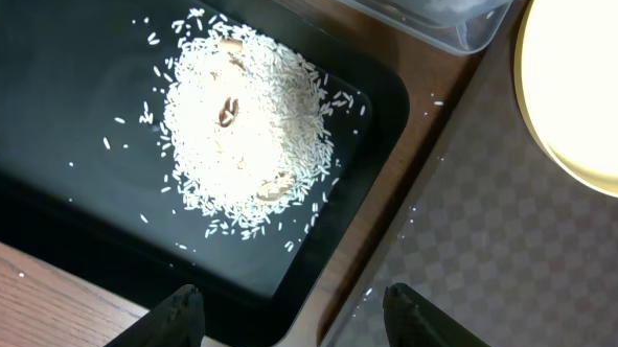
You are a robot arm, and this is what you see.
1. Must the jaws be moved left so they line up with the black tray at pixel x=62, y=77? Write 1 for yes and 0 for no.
1
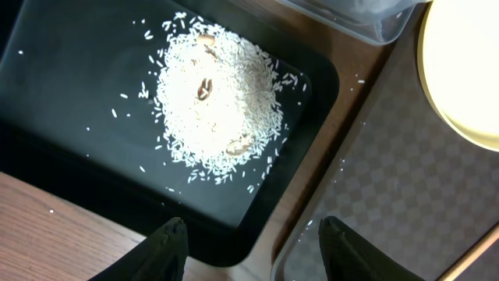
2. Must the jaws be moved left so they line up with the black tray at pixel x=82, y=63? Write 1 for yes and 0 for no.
1
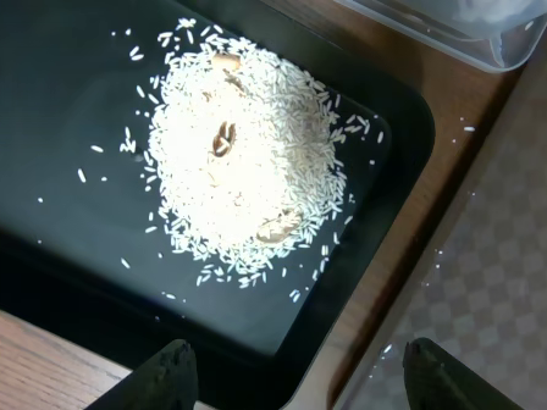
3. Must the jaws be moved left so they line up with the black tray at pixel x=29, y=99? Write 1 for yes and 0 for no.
1
